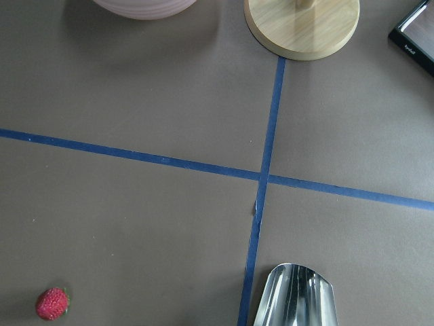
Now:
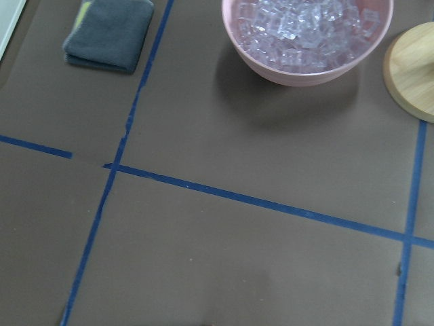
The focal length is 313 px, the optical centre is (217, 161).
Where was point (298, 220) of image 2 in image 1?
[153, 167]
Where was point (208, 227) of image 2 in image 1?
[54, 183]
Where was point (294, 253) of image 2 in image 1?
[149, 202]
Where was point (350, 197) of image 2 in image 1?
[207, 139]
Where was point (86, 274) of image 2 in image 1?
out of view
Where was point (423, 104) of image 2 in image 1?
[280, 39]
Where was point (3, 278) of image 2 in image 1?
out of view
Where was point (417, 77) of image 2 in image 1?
[275, 10]
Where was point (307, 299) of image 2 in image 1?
[162, 249]
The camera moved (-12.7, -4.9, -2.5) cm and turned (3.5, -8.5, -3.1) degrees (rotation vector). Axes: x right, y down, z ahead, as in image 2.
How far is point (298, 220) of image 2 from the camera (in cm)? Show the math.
In image 1: (153, 167)
Lens distortion: small
Without the rotation = (153, 167) rotated by (-3.5, 8.5, 3.1) degrees = (199, 184)
Shift in x = 199 − 298 = -99 px
Pixels from centre = 199 − 217 = -18 px
Depth = (focal length × move right − pixels from centre × move ahead) / shift = (313 × (-12.7) − (-18) × (-2.5)) / (-99) = (-3975.1 − 45) / (-99) = -4020.1 / (-99) = 40.6 cm
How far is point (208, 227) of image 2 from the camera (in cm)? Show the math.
In image 1: (54, 183)
Lens distortion: small
Without the rotation = (54, 183) rotated by (-3.5, 8.5, 3.1) degrees = (107, 193)
Shift in x = 107 − 208 = -101 px
Pixels from centre = 107 − 217 = -110 px
Depth = (focal length × move right − pixels from centre × move ahead) / shift = (313 × (-12.7) − (-110) × (-2.5)) / (-101) = (-3975.1 − 275) / (-101) = -4250.1 / (-101) = 42.1 cm
